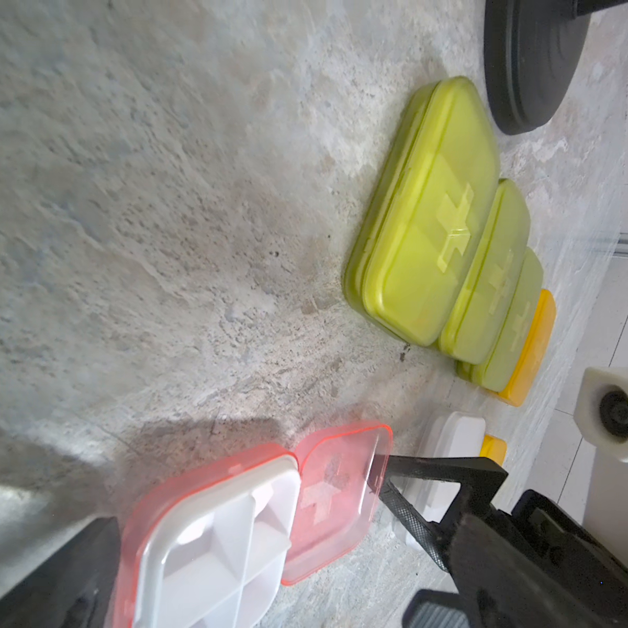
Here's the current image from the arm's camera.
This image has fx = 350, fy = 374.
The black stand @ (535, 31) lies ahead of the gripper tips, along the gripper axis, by 15.2 centimeters.
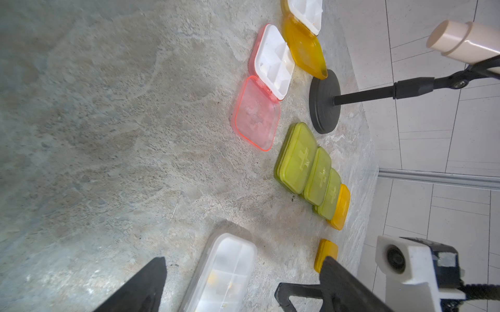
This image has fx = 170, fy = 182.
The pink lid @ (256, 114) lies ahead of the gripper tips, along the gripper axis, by 16.2 centimeters.
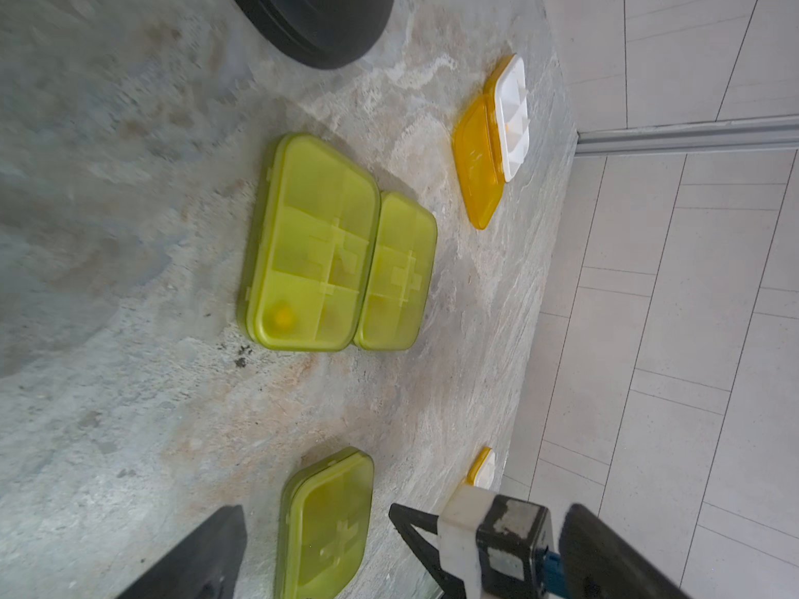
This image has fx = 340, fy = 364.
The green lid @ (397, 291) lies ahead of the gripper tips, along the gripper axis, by 14.6 centimeters.
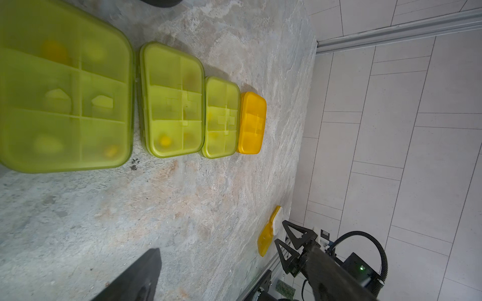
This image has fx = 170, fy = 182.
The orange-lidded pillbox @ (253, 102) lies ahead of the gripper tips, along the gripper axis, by 21.5 centimeters.
